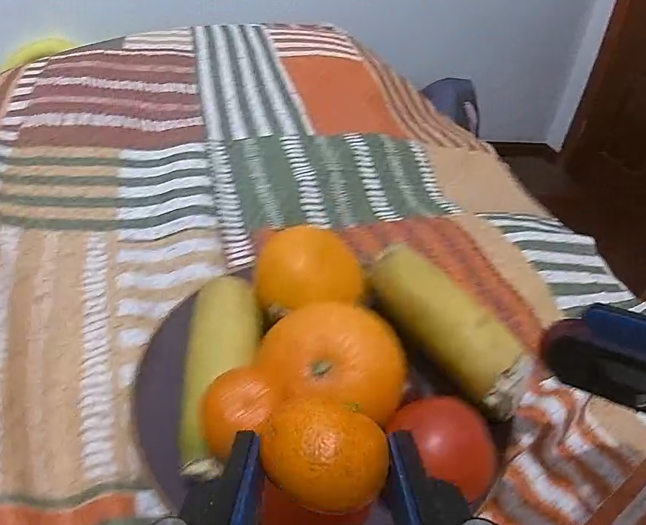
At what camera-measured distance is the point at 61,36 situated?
92.8cm

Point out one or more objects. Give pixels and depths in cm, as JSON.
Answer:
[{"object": "plate", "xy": [160, 385], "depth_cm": 20.8}, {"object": "bed", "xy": [67, 237], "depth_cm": 28.3}]

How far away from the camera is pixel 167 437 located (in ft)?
0.61

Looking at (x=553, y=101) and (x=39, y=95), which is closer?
(x=39, y=95)

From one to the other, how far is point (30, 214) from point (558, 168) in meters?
2.25

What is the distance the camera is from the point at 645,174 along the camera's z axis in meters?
1.58

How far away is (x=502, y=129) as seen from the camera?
6.148 feet

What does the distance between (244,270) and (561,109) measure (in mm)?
2167

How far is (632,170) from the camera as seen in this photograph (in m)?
1.63

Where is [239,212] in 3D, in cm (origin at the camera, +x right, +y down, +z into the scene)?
(-6.3, -3.9, 34.5)

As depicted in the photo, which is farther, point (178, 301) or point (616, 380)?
point (178, 301)

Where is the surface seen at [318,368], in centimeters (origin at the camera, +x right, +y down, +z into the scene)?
(-0.2, 4.2, 17.7)

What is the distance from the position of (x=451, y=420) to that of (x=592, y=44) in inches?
85.46

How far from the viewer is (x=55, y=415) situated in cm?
19.3

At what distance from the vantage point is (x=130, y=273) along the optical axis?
0.28 m

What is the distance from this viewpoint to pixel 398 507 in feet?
0.29

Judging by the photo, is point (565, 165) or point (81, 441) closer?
point (81, 441)

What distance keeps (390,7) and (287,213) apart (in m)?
1.24
